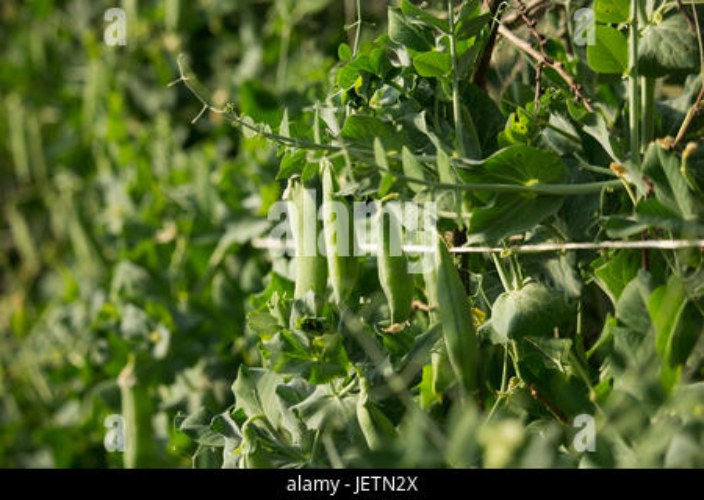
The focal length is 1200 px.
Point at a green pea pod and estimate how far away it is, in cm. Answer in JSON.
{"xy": [456, 321], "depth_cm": 61.2}
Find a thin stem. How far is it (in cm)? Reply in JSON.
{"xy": [396, 157], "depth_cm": 63.6}
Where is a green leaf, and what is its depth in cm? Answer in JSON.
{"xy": [513, 205], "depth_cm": 62.0}
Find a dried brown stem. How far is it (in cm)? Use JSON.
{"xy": [546, 63], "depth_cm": 67.8}
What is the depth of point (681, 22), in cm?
64.1
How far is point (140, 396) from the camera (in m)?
0.984
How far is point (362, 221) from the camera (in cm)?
70.7
